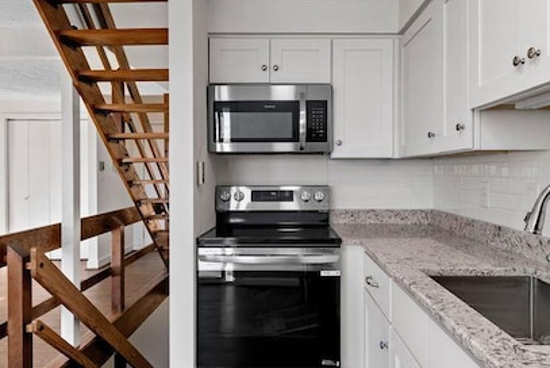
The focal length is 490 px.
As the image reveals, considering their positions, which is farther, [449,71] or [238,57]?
[238,57]

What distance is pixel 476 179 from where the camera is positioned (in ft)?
8.35

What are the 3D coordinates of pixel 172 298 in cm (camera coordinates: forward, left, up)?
(243, 51, -57)

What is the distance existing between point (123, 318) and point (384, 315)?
2703 millimetres

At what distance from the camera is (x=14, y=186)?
700 centimetres

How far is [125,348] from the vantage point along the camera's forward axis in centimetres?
333

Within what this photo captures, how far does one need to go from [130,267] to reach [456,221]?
16.9ft

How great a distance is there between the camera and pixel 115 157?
342 centimetres

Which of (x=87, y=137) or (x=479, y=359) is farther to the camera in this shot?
(x=87, y=137)

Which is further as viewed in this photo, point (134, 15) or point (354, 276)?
point (134, 15)

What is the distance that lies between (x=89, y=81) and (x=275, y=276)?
66.3 inches

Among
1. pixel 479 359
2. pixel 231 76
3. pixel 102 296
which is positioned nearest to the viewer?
pixel 479 359

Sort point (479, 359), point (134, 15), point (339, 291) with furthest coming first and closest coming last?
point (134, 15), point (339, 291), point (479, 359)

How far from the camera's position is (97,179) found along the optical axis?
6.46 m

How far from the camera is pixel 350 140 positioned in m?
2.92

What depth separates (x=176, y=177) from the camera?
241 cm

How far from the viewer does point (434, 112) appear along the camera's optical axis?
2.31 metres

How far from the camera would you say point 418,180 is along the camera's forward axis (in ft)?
10.5

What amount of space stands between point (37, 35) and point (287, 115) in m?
2.00

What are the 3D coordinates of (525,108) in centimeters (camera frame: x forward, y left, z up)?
(181, -94, 28)

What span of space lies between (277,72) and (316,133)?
0.43 metres

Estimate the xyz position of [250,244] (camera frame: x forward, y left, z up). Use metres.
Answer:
(2.44, 0.12, -0.30)

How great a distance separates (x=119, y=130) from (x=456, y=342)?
287 cm
